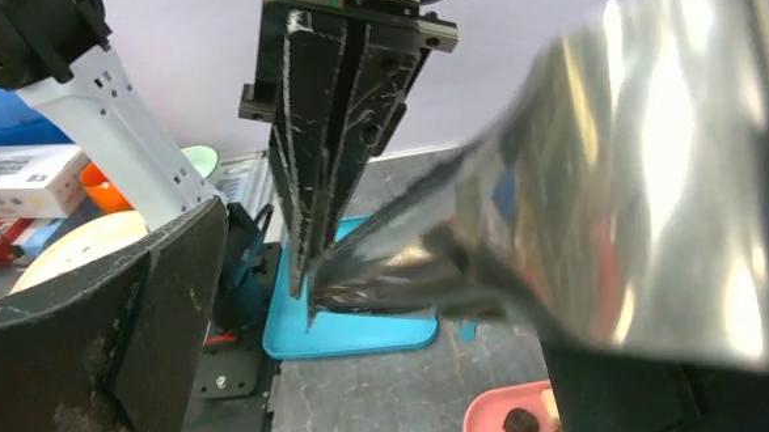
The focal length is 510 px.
the pink plastic tray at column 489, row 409 horizontal side vs hand = Right.
the pink plastic tray forward distance from tips along the gripper's pointing direction = 2.9 centimeters.
